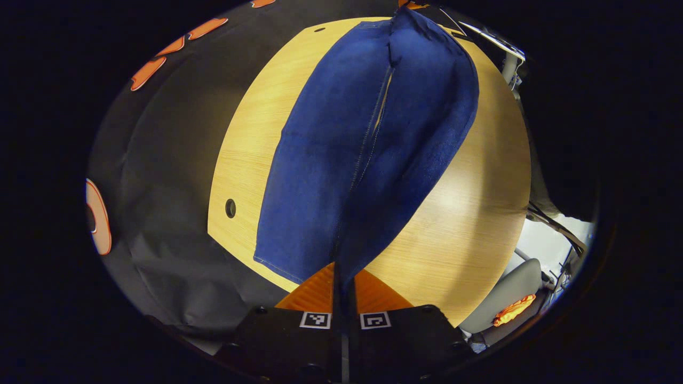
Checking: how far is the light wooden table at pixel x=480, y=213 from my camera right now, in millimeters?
150 mm
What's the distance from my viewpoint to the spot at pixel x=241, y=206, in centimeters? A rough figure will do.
30 cm
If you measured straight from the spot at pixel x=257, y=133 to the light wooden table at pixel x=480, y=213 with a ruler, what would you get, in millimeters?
387 mm
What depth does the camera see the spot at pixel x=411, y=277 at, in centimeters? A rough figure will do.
18 cm
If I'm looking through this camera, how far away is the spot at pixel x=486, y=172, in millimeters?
147 mm
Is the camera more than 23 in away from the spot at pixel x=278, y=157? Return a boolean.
false
